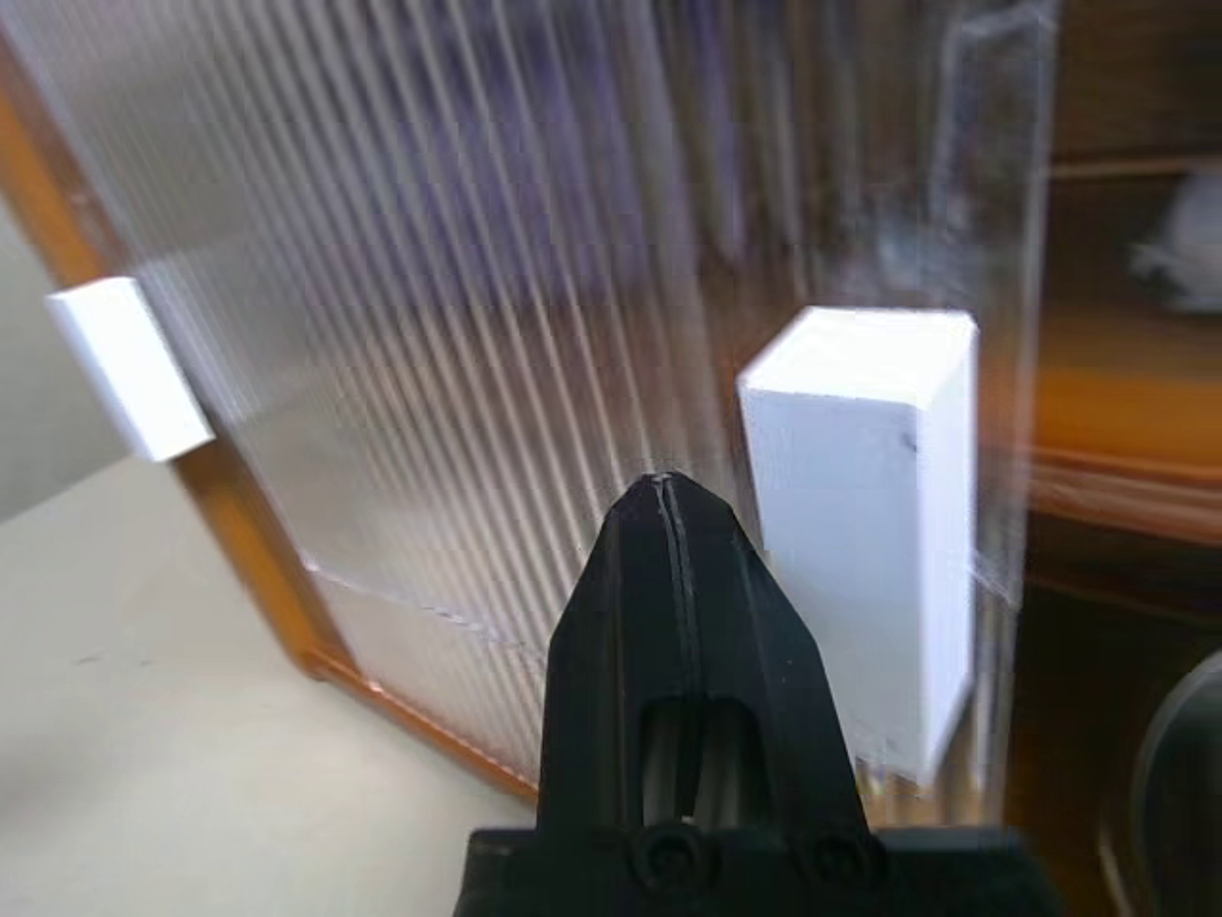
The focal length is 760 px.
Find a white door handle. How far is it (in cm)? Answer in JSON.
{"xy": [867, 516], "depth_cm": 8.1}
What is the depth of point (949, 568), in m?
0.088
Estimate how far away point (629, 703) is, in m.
0.069
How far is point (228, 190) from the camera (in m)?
0.166
